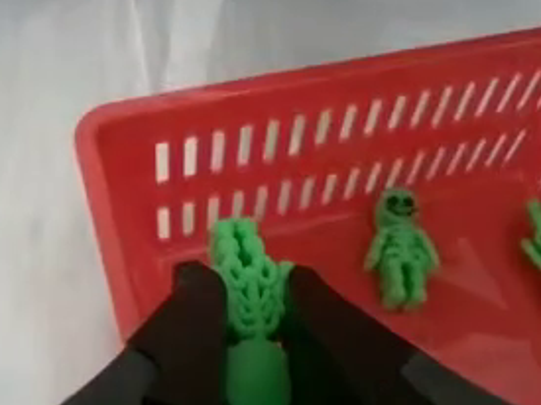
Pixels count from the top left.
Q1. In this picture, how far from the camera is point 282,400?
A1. 9.1 cm

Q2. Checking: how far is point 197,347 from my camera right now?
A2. 7.5 cm

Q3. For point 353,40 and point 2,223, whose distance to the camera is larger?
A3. point 353,40

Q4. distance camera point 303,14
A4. 24.8 cm

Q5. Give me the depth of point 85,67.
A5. 21.6 cm

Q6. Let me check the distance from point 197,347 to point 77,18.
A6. 18.6 cm

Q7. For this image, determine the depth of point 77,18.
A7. 22.7 cm

